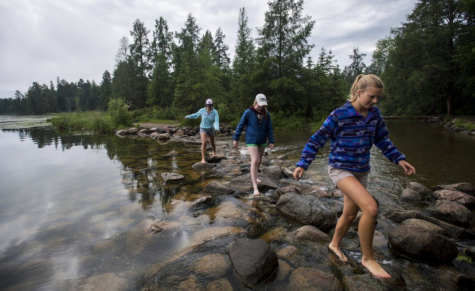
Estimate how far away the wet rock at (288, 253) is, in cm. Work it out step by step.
Opposite edges: (278, 257), (295, 246)
Physical size ≈ 28.2 cm
Size in pixels = √((295 − 278)² + (257 − 246)²) = 20 px
Focal length ≈ 230 px
Distance = focal length × physical size ÷ size in pixels = 230 × 28.2 ÷ 20 = 324.3 cm
